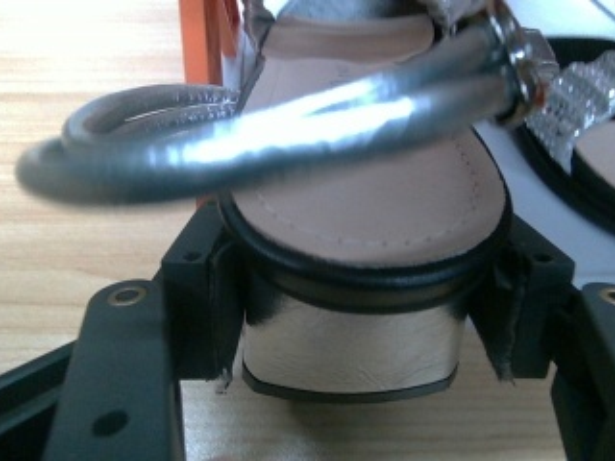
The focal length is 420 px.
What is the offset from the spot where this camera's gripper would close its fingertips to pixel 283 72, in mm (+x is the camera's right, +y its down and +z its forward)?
(-15, -37, 3)

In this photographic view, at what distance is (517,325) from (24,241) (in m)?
0.154

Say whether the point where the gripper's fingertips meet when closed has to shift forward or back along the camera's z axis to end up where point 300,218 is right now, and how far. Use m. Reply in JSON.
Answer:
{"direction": "back", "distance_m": 0.029}

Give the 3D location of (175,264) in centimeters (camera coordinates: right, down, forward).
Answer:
(-2.3, 0.6, 7.4)

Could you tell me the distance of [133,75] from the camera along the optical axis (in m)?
0.209

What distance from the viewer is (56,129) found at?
18.2 cm

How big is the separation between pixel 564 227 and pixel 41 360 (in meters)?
0.156

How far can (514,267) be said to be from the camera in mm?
78

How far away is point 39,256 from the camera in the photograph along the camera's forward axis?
142 mm

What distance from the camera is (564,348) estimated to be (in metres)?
0.073

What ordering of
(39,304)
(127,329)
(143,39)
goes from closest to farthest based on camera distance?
(127,329) → (39,304) → (143,39)

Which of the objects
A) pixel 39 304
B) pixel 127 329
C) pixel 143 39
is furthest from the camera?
pixel 143 39

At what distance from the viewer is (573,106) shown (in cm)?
13.7

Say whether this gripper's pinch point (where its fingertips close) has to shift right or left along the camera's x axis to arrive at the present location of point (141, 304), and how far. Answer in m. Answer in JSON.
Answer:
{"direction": "left", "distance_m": 0.037}

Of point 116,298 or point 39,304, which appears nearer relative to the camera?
point 116,298

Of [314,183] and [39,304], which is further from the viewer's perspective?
[39,304]

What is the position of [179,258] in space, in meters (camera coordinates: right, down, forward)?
(-0.023, 0.005, 0.075)

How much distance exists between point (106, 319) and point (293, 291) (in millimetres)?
30

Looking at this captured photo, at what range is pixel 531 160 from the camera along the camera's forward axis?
166 mm

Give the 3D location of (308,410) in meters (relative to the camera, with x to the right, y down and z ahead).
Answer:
(0.000, 0.049, 0.113)

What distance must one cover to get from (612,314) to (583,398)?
1.5 centimetres

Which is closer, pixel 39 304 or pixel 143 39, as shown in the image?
pixel 39 304

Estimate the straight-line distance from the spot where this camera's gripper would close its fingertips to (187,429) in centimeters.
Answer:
7.0

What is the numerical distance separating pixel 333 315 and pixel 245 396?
0.185ft

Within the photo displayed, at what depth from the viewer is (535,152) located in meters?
0.165

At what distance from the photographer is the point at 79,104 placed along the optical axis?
0.193m
